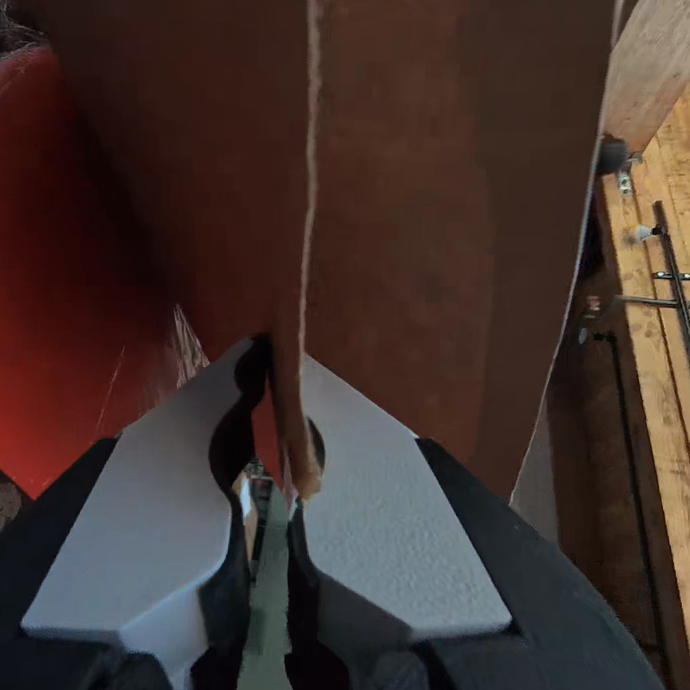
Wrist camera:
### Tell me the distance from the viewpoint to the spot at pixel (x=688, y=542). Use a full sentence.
The estimated depth of the spot at pixel (x=688, y=542) from the camera is 2.851 metres.

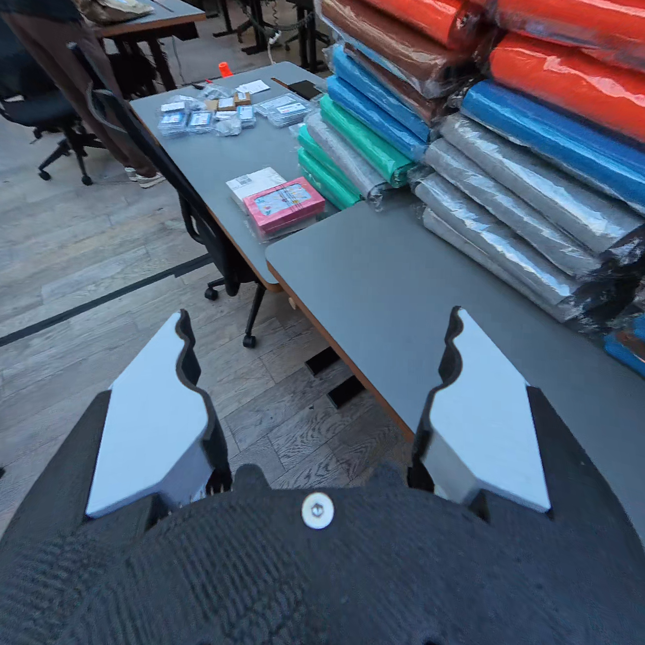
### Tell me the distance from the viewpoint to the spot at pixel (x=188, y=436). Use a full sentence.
The estimated depth of the spot at pixel (x=188, y=436) from the camera is 0.067 metres.

